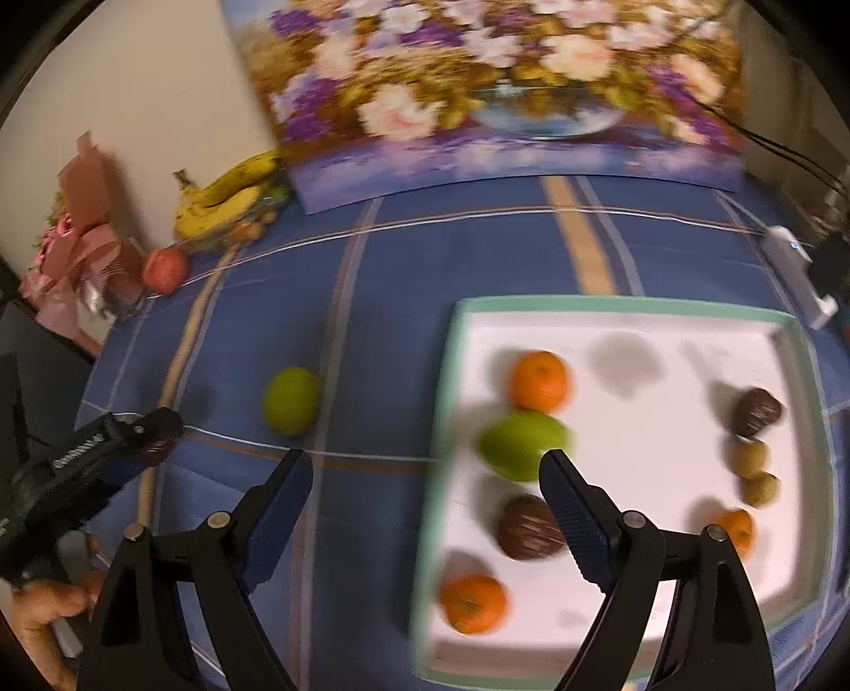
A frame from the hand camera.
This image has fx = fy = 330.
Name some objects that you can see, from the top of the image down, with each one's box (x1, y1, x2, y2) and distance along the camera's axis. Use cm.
1. yellow banana: [196, 150, 279, 207], 31.8 cm
2. yellow banana: [175, 171, 264, 240], 35.3 cm
3. orange fruit: [509, 351, 571, 413], 16.6 cm
4. green lime: [262, 368, 319, 435], 20.5 cm
5. green mango: [477, 411, 572, 482], 15.2 cm
6. orange fruit: [440, 575, 508, 635], 12.2 cm

